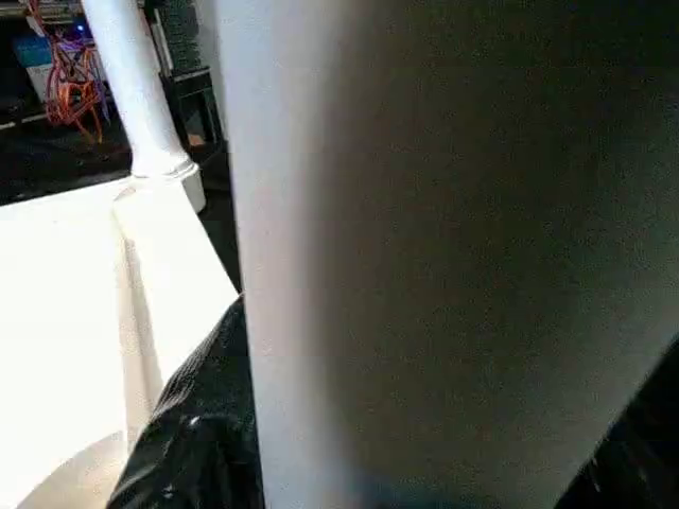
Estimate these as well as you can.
Which lies at a shorter distance from the camera: pixel (x=74, y=406) or pixel (x=135, y=258)? Tell me briefly. Answer: Pixel (x=74, y=406), I think.
Measured from the camera, is pixel (x=35, y=373) farther than pixel (x=28, y=466)? Return a boolean. Answer: True
How far is pixel (x=40, y=426) from where the picture was taken? Tell me briefly. Answer: It's about 18.0 cm away.
Distance of pixel (x=87, y=402) from the lens? Tell me briefly. Answer: Approximately 19.0 cm.
What depth does the camera see pixel (x=62, y=438) at? Tell me briefly. Answer: Approximately 17.4 cm.
